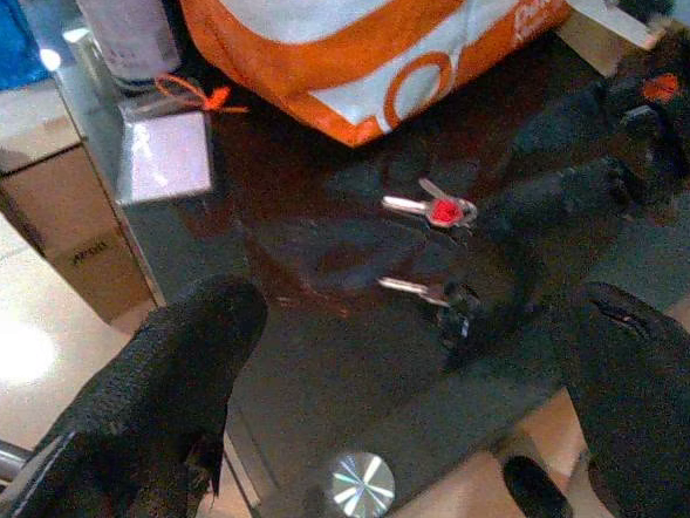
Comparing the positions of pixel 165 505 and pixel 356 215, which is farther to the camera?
pixel 356 215

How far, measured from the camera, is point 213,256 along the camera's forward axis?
0.967 feet

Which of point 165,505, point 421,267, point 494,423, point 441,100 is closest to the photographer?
point 165,505

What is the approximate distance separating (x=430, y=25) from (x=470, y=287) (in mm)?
164

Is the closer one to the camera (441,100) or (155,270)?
(155,270)

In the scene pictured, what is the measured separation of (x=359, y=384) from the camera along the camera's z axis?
0.818 ft

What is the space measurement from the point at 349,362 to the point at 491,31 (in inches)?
9.83

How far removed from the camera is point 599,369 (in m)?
0.08

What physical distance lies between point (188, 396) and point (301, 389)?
0.18 meters

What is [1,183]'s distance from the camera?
703 mm

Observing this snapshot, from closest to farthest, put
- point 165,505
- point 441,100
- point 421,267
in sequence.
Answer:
point 165,505 → point 421,267 → point 441,100

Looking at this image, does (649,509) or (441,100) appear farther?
(441,100)

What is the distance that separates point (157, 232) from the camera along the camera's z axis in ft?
1.00

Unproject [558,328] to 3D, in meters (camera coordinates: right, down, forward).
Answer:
(0.044, 0.014, 0.096)

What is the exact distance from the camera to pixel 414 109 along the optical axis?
0.34 meters

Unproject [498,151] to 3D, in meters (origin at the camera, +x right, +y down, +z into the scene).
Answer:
(0.108, -0.075, 0.334)

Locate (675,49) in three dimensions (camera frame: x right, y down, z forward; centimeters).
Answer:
(10.8, -6.9, 15.3)

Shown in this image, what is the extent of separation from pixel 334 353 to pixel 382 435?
5.0cm

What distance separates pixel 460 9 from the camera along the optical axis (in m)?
0.30

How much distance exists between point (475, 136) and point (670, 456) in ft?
1.01

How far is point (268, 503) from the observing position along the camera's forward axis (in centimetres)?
21.9

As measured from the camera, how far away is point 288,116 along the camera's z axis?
0.36 m

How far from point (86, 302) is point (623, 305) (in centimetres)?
92.4
